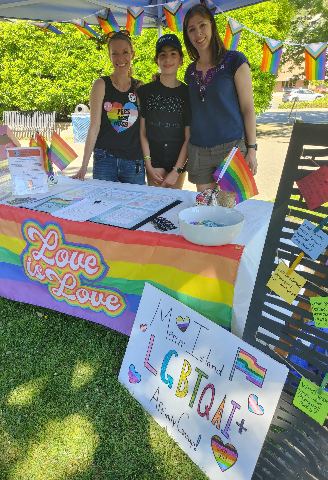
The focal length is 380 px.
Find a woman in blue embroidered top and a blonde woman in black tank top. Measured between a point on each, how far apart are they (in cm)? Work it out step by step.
Woman in blue embroidered top: pixel (216, 100), depth ≈ 193.9 cm
Blonde woman in black tank top: pixel (116, 119), depth ≈ 227.2 cm
Offset in the image plane ≈ 54.9 cm
Depth offset = 227.2 − 193.9 = 33.3 cm
Total distance = √(offset in the image plane² + depth offset²) = √(54.9² + 33.3²) = 64.2 cm
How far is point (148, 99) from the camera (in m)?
2.260
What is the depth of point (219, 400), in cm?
123.9
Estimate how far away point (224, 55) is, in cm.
194.3
